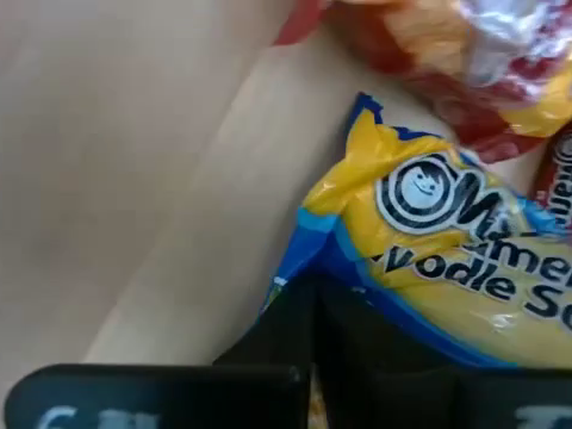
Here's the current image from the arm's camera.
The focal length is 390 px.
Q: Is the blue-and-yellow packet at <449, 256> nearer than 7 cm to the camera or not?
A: No.
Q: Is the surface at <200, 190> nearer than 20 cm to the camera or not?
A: Yes.
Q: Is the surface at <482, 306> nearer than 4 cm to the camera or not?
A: No.
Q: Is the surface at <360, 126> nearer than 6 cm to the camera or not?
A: No.
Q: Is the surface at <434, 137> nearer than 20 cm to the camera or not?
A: Yes.
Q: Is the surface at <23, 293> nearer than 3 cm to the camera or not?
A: No.
